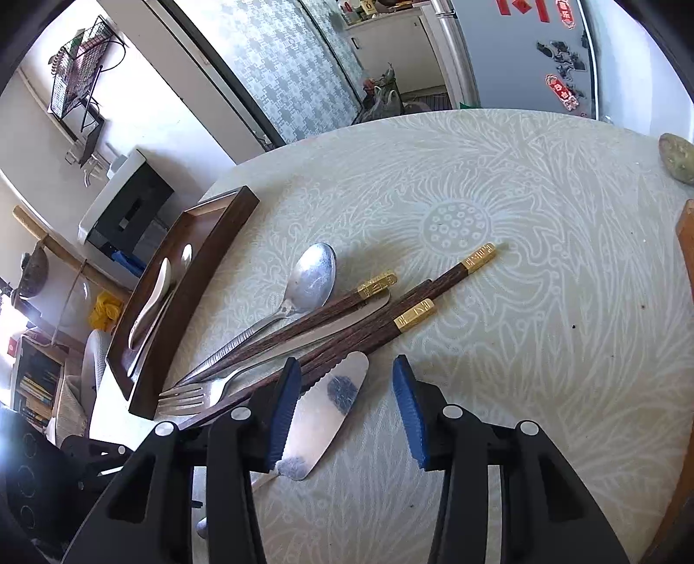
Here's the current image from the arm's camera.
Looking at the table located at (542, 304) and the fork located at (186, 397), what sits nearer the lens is the table.
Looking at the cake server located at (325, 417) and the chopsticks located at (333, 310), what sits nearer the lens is the cake server.
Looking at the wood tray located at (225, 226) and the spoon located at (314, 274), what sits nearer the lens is the spoon.
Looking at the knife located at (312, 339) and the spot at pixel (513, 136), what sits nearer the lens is the knife located at (312, 339).
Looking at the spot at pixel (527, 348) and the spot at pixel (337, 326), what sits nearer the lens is the spot at pixel (527, 348).
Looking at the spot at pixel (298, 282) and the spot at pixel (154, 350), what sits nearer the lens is the spot at pixel (298, 282).
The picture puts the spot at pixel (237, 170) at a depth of 0.44 m.
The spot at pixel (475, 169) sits 0.18 m from the camera.
